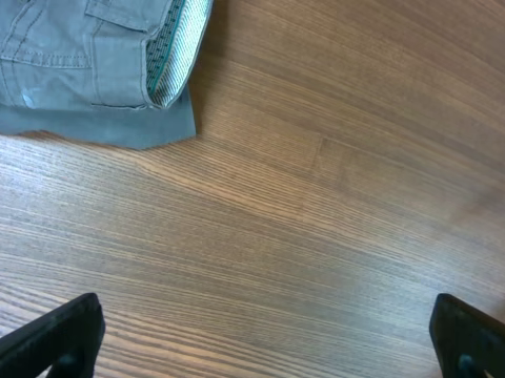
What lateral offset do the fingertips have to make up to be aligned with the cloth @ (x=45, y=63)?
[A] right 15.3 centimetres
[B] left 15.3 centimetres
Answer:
[B]
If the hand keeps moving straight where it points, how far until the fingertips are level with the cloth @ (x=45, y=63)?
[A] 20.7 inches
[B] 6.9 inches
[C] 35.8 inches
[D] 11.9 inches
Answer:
[B]
